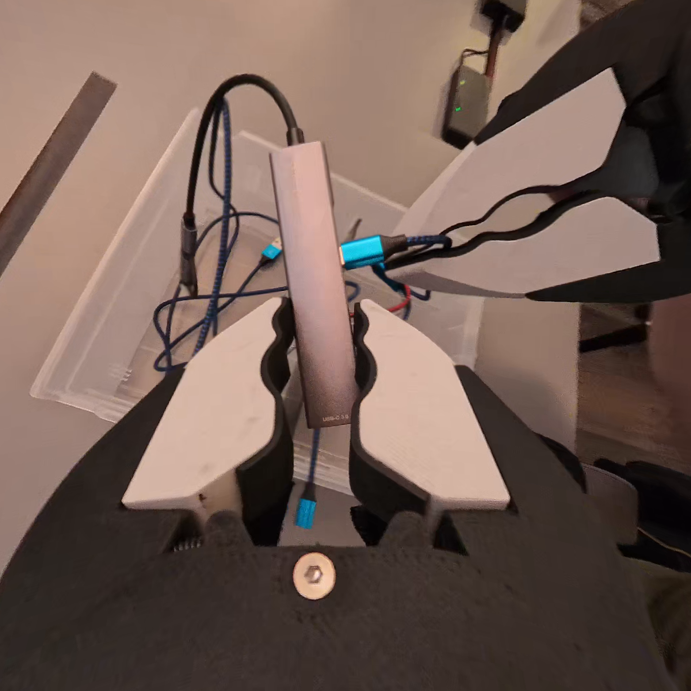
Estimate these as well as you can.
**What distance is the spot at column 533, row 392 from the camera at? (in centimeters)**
41.9 cm

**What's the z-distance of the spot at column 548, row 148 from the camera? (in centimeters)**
11.9 cm

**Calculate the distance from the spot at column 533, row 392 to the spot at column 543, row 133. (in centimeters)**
35.6 cm

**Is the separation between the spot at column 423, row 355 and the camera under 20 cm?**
yes

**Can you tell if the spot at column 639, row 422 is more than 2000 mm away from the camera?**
no

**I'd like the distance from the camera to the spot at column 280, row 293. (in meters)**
0.337 m

